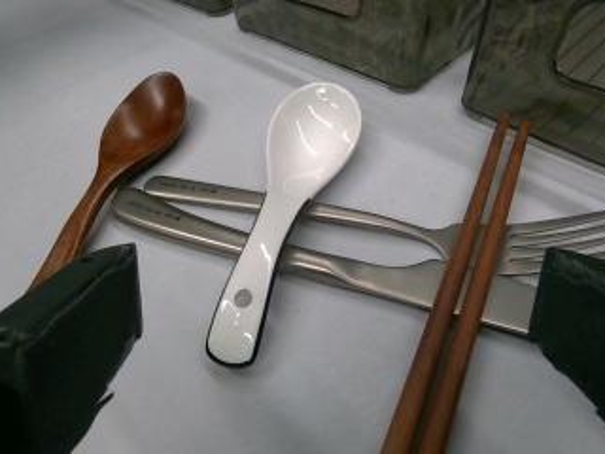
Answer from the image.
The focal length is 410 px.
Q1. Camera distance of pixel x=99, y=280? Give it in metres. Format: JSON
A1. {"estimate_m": 0.068}

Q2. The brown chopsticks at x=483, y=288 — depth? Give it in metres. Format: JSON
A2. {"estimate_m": 0.134}

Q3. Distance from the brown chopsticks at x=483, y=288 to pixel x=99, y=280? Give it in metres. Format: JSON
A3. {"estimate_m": 0.114}

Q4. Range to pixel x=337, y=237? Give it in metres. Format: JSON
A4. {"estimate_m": 0.162}

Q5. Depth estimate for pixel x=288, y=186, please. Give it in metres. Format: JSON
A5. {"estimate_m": 0.166}

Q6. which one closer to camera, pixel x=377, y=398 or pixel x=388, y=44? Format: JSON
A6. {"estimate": "pixel x=377, y=398"}

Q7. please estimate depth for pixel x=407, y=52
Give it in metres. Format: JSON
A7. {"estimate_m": 0.205}

